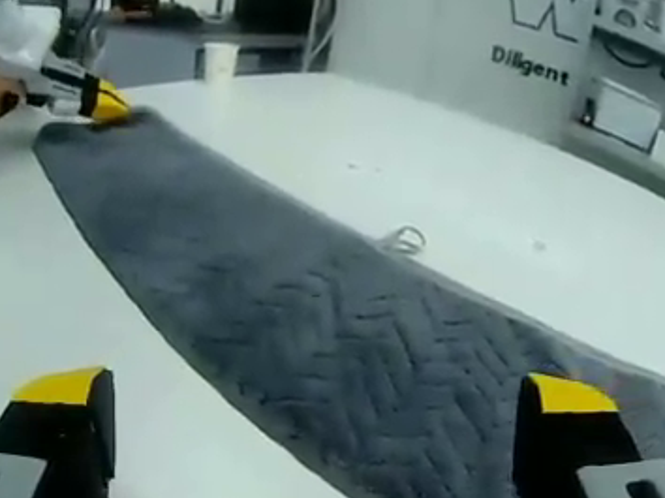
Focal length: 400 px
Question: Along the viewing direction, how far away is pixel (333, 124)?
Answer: 603 mm

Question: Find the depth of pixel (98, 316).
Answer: 197 mm

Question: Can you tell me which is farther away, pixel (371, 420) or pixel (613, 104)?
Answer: pixel (613, 104)

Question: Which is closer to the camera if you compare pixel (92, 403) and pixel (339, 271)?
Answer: pixel (92, 403)

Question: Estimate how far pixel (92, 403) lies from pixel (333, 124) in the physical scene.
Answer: 575 mm

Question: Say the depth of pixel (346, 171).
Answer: 443 mm

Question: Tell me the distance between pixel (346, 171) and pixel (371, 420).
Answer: 314 mm

